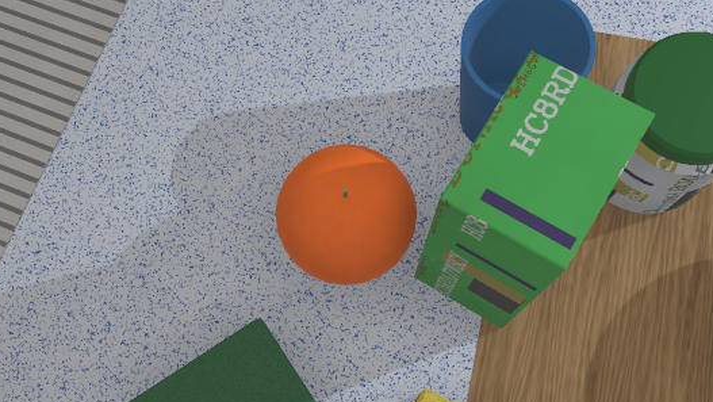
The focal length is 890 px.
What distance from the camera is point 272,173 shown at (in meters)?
0.570

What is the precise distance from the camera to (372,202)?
0.488 metres

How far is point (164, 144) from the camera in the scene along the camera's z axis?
22.66 inches

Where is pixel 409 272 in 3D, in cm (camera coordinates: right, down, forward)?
(3.2, 4.4, 55.2)

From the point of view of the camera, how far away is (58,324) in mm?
541

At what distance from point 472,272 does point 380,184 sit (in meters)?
0.070

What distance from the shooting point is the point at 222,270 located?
0.552 meters

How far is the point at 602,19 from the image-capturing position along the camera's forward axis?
601 mm

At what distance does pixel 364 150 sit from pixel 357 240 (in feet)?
0.179

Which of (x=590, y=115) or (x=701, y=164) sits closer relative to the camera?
(x=590, y=115)

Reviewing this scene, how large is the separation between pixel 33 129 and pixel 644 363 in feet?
3.359

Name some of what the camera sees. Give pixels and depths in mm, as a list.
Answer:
- box [529,190]: 392 mm
- jar [692,118]: 474 mm
- cup [512,39]: 539 mm

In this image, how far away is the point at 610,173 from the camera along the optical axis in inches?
15.52

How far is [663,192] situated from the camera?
51.7 cm

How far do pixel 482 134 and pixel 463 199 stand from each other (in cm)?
3.1

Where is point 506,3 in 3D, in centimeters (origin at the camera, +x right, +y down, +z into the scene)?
(8.1, -10.8, 50.3)
